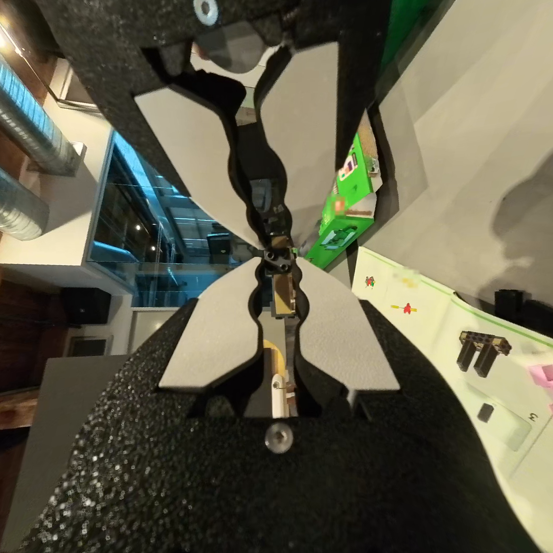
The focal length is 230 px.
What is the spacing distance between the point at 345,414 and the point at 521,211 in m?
0.253

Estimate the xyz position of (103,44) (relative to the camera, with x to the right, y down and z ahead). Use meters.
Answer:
(-0.050, -0.067, 0.067)

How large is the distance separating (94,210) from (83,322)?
1.692 metres

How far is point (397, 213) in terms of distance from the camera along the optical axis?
34.5 cm

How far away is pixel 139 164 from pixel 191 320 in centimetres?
532.3

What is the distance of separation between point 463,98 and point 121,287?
3.824 m

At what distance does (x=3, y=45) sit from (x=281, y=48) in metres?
4.115

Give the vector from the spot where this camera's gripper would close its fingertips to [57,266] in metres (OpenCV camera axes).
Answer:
(-2.219, -0.095, 2.209)

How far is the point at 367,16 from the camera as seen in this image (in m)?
0.063

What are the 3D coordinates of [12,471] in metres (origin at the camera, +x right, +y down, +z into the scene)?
(-2.949, 2.174, 2.592)

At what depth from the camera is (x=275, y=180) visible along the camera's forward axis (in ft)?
11.415

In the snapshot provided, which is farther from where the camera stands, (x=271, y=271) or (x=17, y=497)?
(x=17, y=497)

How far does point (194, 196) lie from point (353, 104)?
0.241 feet

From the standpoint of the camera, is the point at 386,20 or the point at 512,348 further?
the point at 512,348

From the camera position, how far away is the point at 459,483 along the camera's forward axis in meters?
0.046

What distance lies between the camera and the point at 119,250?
11.451ft

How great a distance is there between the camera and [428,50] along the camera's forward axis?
293mm

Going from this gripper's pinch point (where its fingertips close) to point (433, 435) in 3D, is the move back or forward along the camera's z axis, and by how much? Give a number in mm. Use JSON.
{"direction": "back", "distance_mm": 90}

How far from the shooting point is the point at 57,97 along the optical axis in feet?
9.343

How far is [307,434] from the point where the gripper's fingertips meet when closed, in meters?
0.103

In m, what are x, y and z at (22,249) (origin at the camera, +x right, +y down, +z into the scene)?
(-2.524, -0.268, 2.307)

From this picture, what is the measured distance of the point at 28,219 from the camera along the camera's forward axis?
86.82 inches

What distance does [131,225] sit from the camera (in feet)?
14.716

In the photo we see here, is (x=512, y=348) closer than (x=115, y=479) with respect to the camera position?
No

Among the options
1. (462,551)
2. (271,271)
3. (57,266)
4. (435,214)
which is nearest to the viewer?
(462,551)

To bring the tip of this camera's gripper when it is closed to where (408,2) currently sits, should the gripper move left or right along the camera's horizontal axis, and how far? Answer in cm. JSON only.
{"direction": "right", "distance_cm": 16.4}

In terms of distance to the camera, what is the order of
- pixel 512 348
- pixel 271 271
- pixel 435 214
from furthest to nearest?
1. pixel 435 214
2. pixel 512 348
3. pixel 271 271
